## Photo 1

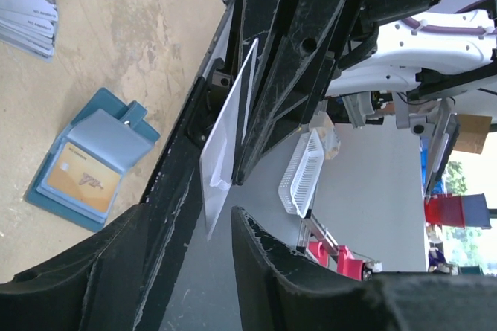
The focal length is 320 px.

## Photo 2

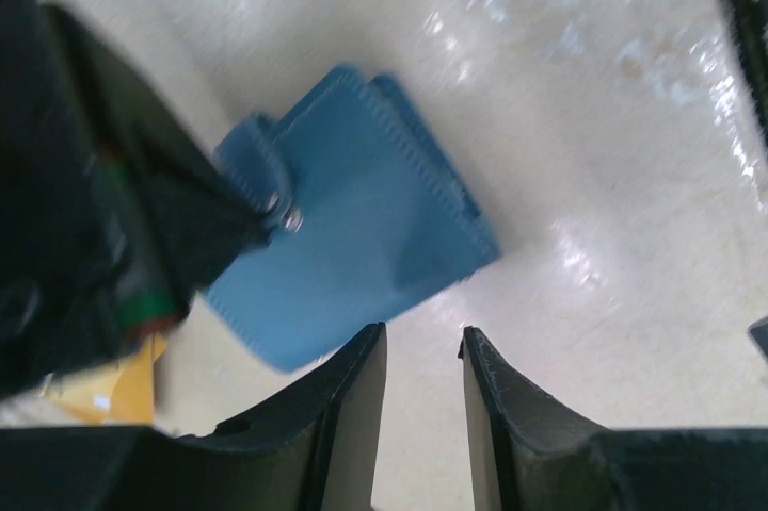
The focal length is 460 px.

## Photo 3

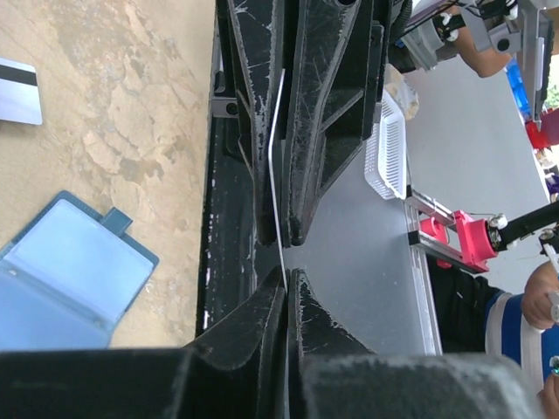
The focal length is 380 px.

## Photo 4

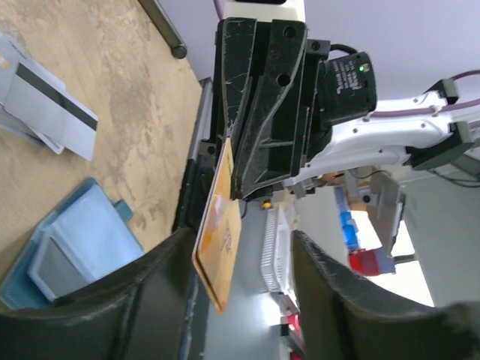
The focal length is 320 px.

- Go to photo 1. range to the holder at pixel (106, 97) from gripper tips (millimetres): 272
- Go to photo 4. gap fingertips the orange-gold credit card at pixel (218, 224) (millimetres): 17
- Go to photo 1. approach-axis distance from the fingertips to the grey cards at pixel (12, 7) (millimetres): 254
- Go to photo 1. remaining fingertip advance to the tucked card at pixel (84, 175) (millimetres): 157
